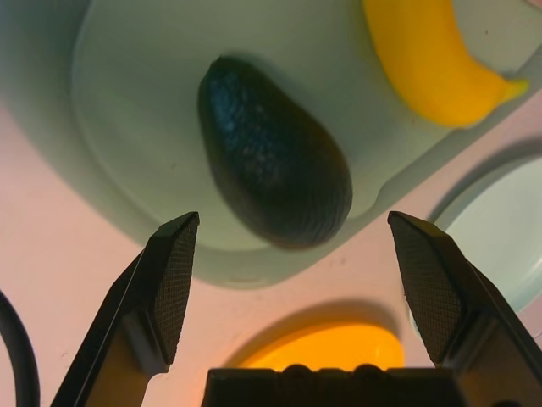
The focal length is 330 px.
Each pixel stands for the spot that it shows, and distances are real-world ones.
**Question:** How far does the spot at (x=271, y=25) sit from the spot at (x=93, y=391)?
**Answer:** 158 mm

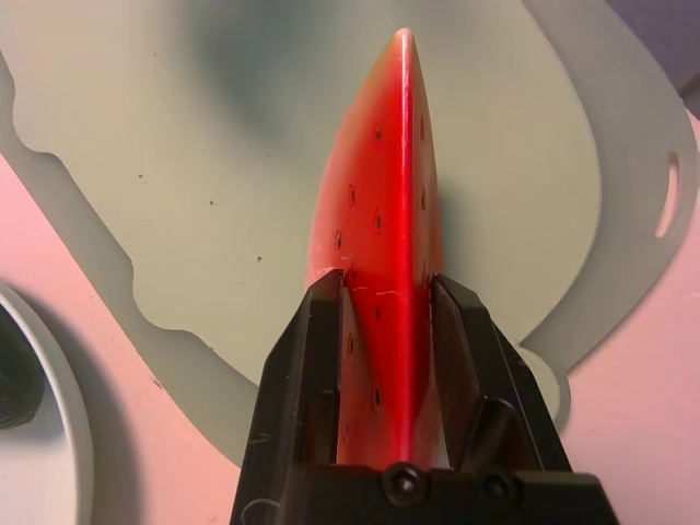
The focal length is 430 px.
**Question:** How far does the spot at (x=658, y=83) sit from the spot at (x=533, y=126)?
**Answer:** 43 mm

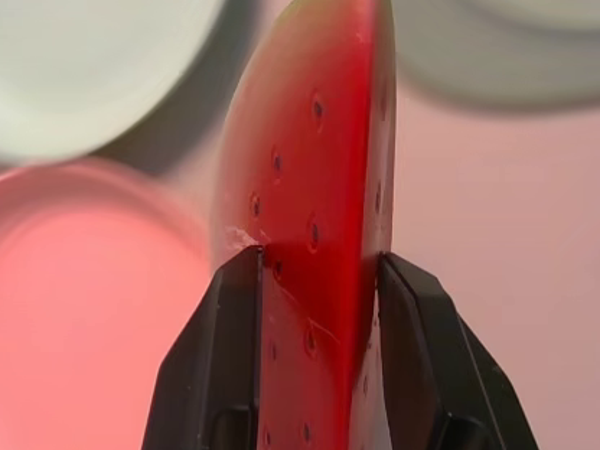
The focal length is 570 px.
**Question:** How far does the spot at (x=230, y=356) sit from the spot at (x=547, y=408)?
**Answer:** 159 mm

